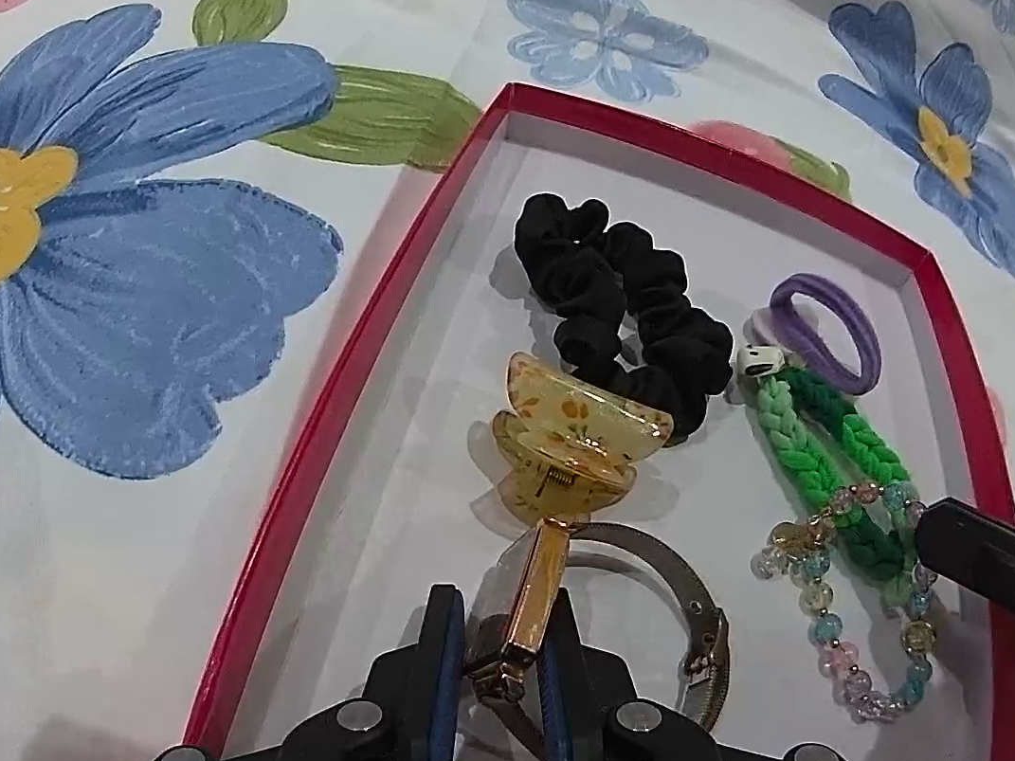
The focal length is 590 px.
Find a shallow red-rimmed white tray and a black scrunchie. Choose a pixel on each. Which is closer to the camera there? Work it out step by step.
Shallow red-rimmed white tray: at (357, 365), depth ~ 13.4 cm
Black scrunchie: at (623, 308), depth ~ 16.1 cm
Compare the depths: 13.4 < 16.1
Answer: shallow red-rimmed white tray
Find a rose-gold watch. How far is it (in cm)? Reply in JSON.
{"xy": [528, 592], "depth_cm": 10.9}
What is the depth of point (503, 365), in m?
0.163
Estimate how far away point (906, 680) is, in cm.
13.5
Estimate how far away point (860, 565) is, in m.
0.150
